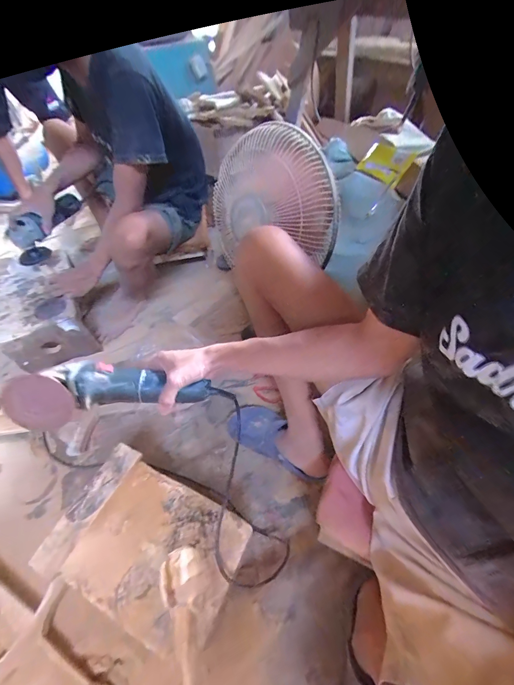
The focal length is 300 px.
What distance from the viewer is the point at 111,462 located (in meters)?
0.63

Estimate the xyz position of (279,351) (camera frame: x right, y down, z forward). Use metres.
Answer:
(0.036, 0.015, 0.490)

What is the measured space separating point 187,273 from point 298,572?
1.01 meters

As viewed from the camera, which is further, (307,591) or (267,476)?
(267,476)

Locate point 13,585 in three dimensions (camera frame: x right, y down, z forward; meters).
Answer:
(-0.506, 0.504, 0.633)

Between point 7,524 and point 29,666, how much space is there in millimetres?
285

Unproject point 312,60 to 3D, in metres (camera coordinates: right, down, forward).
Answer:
(0.178, -0.903, 0.975)

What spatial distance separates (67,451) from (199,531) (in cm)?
47.2

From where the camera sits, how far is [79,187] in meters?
1.05

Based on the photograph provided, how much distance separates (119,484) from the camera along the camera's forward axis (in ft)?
1.98

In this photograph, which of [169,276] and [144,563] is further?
[169,276]

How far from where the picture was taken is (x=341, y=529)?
542 millimetres

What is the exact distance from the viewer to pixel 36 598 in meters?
0.62

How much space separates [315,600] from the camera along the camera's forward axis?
620 millimetres

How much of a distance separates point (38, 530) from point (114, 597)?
1.142 feet

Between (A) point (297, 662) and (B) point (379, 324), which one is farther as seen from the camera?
(A) point (297, 662)

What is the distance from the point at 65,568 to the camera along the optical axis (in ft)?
1.72

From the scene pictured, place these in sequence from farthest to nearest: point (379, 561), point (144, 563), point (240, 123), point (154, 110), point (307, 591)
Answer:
1. point (240, 123)
2. point (154, 110)
3. point (307, 591)
4. point (144, 563)
5. point (379, 561)

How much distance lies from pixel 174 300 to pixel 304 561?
88.6 centimetres

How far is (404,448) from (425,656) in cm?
22.5

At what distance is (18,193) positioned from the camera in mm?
1775

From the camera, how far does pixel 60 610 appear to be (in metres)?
0.61

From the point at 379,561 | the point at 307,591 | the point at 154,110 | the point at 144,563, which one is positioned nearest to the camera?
the point at 379,561
